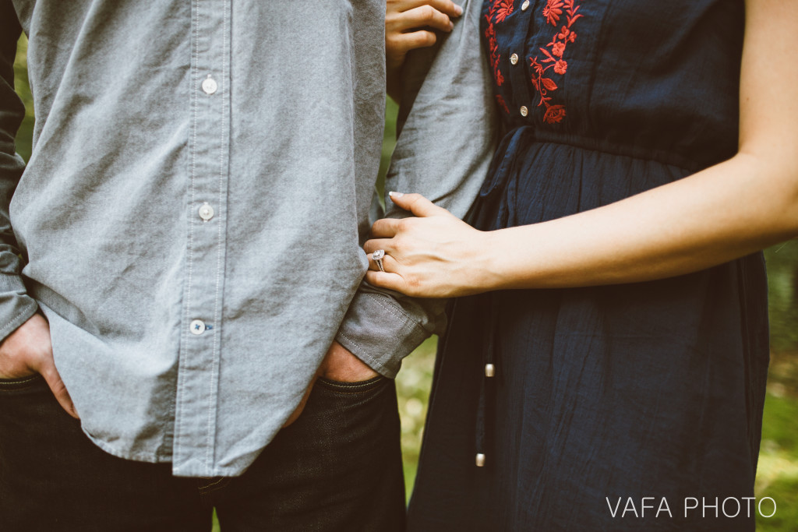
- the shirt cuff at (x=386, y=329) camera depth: 67.1 cm.
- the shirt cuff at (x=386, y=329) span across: 11.0 cm.
